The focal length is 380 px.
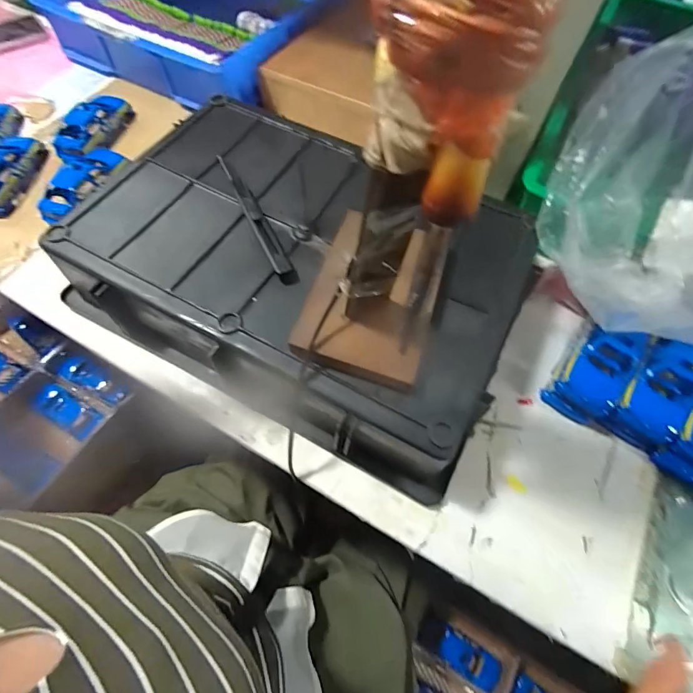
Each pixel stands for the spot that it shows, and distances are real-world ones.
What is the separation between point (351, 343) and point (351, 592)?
385mm

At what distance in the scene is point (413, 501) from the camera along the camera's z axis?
34.8 cm

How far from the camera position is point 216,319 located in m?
0.320

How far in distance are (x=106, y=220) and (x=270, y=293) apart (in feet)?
0.594

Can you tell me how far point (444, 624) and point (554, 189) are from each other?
25.15 inches

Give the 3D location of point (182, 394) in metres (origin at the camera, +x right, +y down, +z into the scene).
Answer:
(-0.165, 0.048, 0.386)

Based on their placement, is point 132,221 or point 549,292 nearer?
point 132,221

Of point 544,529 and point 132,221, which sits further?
point 132,221

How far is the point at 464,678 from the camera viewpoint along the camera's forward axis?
0.575 metres

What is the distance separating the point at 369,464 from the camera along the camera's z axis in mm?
348

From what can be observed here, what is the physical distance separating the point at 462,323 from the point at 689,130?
26.7cm

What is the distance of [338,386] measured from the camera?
300 mm

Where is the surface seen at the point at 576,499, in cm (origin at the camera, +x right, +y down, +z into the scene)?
(21.0, 13.9, 35.0)

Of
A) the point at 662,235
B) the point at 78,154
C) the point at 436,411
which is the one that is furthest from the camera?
the point at 78,154

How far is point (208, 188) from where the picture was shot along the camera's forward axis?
1.290 feet

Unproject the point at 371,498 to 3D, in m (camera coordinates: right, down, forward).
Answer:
(0.023, 0.138, 0.348)

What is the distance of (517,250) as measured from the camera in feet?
1.203

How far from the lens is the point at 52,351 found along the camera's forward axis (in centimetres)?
63.1

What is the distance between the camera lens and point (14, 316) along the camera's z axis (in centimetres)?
67.2

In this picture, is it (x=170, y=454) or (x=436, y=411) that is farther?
(x=170, y=454)

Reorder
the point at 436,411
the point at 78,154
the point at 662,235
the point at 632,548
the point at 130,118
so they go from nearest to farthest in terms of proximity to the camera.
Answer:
the point at 436,411
the point at 632,548
the point at 662,235
the point at 78,154
the point at 130,118

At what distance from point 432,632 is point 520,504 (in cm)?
40.1

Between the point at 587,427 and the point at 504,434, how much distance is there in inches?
3.32
